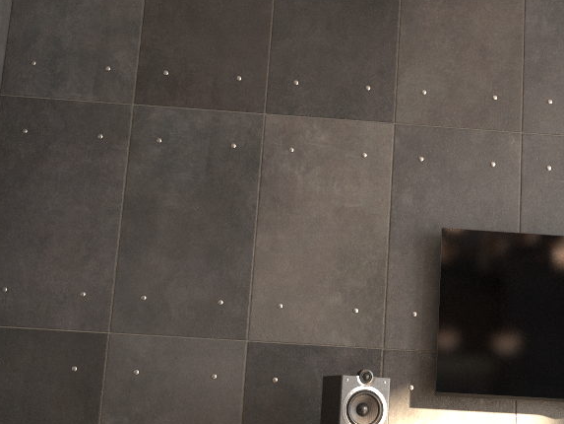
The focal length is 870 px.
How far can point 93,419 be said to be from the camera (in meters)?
3.68

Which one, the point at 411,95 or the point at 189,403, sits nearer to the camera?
the point at 189,403

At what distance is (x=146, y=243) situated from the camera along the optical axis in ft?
12.6

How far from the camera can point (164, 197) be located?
388cm

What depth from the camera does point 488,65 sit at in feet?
13.1

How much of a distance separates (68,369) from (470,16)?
7.84 feet

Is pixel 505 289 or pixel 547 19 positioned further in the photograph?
pixel 547 19

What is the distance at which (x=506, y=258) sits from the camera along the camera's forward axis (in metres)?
3.69

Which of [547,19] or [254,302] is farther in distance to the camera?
[547,19]

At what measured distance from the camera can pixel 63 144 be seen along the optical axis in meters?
3.95

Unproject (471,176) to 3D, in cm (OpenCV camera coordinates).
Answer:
(85, -16, 387)

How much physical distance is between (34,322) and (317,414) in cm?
126

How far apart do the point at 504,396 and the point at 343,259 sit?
91 cm

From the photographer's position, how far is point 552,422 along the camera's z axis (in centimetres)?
361

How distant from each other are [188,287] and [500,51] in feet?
5.85

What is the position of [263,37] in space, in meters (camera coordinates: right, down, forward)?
(-0.08, -0.79, 4.04)

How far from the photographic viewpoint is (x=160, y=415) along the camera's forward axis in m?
3.67

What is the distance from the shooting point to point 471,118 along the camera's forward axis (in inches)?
155

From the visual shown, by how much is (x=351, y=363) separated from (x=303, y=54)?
1413 millimetres

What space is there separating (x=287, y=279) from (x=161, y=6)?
1.38 meters

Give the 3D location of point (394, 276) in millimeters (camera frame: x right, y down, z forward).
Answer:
(491, 282, 3774)
